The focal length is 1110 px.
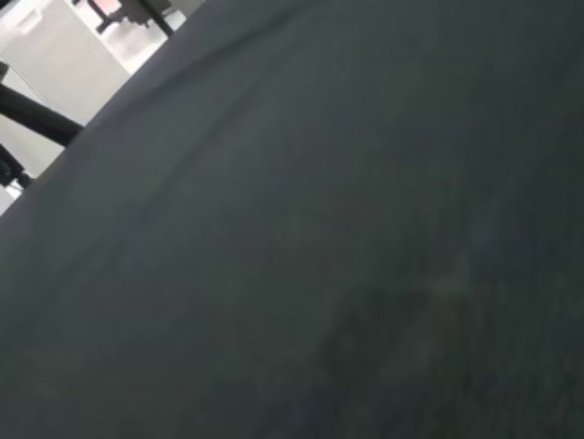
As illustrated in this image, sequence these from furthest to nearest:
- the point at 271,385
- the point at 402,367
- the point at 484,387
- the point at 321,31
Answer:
the point at 321,31
the point at 271,385
the point at 402,367
the point at 484,387

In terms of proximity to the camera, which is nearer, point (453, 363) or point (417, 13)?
point (453, 363)

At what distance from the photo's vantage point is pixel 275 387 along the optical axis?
0.869 feet

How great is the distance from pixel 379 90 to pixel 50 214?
0.28 m

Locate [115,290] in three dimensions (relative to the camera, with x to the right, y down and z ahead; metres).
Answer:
(-0.066, 0.027, 0.413)

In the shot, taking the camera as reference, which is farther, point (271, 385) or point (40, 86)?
point (40, 86)

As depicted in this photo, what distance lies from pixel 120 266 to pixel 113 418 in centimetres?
12.3

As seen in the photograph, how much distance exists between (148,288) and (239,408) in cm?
12.8

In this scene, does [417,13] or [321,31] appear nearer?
[417,13]

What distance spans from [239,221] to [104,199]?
18.7 cm

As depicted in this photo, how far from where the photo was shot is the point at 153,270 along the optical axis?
0.40m

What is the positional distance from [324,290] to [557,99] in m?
0.08

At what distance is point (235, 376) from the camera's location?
284 millimetres

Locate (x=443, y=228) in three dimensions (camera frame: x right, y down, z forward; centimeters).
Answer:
(3.6, 0.2, 27.1)

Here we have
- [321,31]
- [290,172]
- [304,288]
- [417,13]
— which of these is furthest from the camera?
[321,31]

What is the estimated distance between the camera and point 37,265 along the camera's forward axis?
538 millimetres

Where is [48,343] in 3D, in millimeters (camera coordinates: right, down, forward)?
(-93, 47, 419)

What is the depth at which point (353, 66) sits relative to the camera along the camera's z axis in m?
0.43

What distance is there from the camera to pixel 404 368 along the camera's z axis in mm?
232

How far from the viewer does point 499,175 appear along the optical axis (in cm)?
27.3

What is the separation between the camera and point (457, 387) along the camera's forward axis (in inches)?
8.45

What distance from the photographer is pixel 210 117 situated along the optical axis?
529 millimetres
